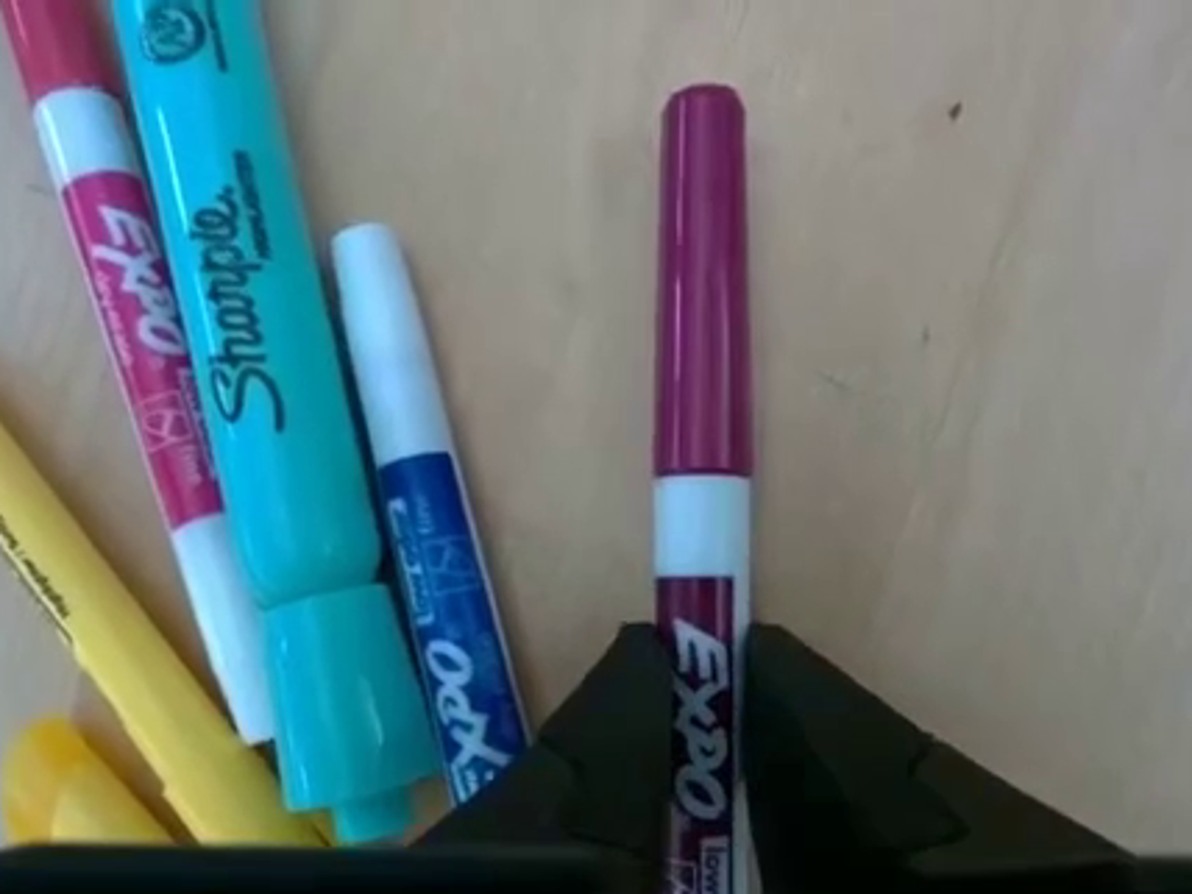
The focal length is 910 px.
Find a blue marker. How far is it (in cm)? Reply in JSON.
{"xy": [455, 625], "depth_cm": 10.6}
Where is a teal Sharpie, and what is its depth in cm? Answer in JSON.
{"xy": [355, 739], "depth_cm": 10.3}
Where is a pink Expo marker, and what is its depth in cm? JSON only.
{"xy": [703, 260], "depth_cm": 10.4}
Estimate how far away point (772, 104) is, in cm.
11.3
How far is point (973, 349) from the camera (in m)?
0.109
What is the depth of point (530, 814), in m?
0.061
